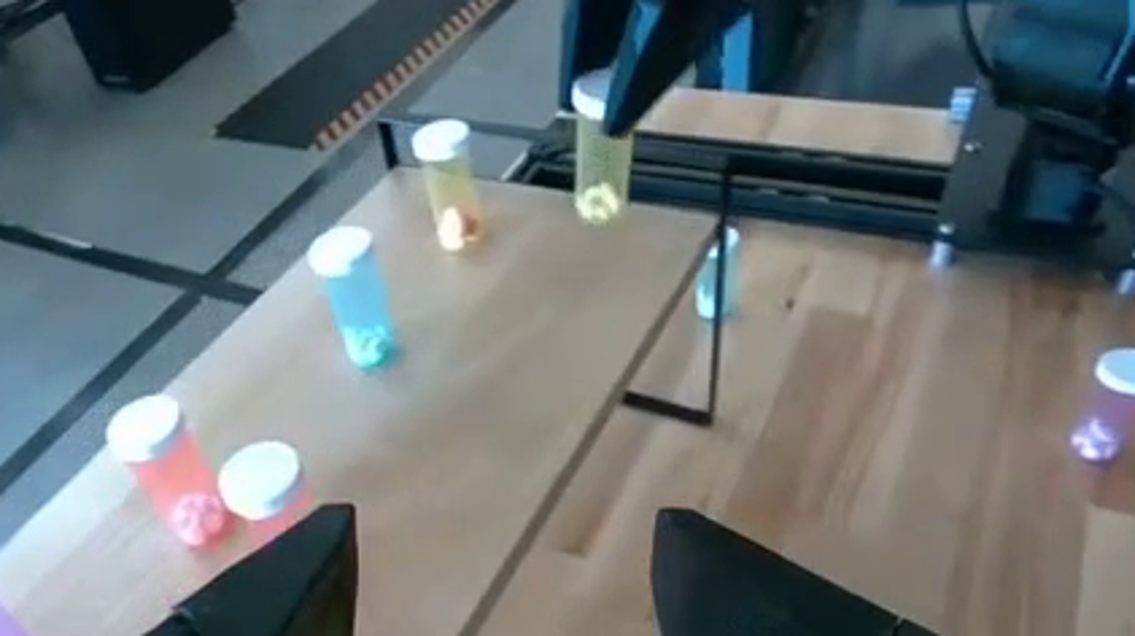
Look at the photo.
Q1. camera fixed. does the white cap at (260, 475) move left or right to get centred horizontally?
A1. right

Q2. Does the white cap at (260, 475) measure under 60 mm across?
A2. Yes.

